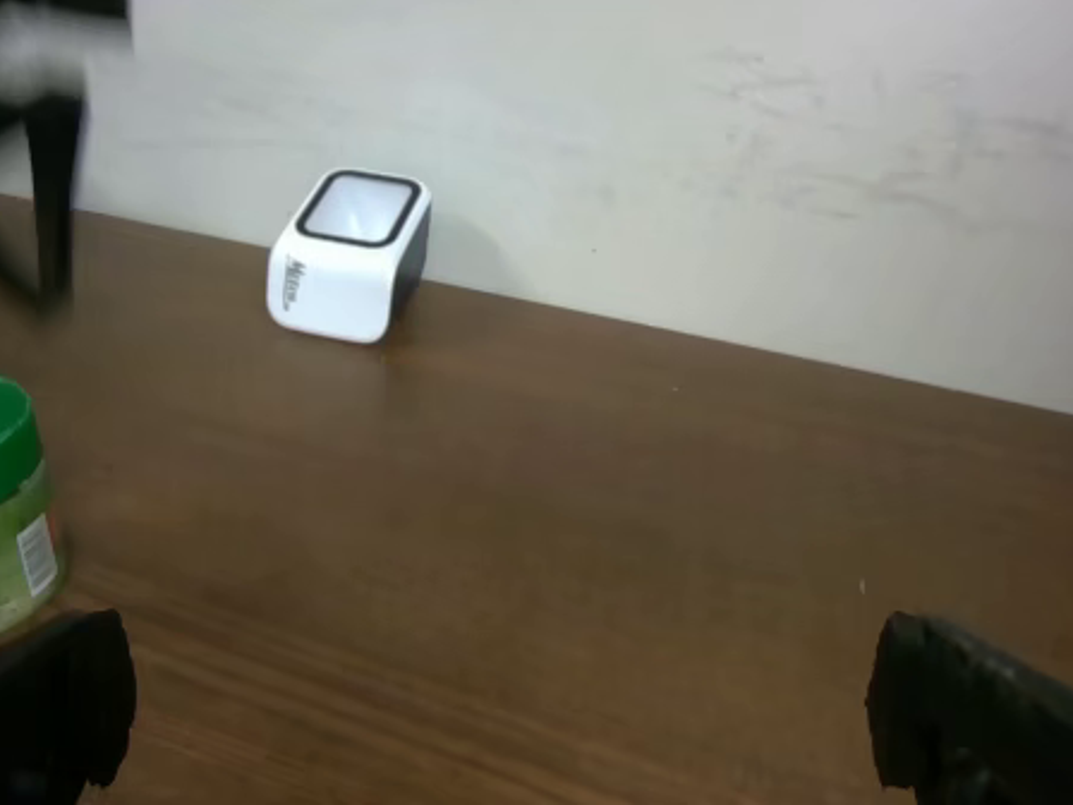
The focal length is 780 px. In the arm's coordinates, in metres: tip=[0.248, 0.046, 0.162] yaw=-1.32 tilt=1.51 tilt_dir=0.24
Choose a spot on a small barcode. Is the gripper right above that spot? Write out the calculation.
Small barcode: pixel (41, 566)
Going straight down, the gripper lands: below the image
Error right in the image ≈ -0.161 m
Error up in the image ≈ 0.164 m
Image right, in the arm's axes = (cos(yaw), sin(yaw)) = (cos(-1.32), sin(-1.32)) = (0.248, -0.969)
Image up, in the arm's axes = (-sin(yaw), cos(yaw)) = (0.969, 0.248)
Move = error right × image right + error up × image up = -0.161 × (0.248, -0.969) + 0.164 × (0.969, 0.248) = (0.119, 0.197) m
New position = tip + move = (0.248, 0.046) + (0.119, 0.197) = (0.367, 0.243) m
Length of the move = √(0.119² + 0.197²) = 0.230 m
Lined up (within 0.02 m)? 0.230 ≥ 0.02, so no
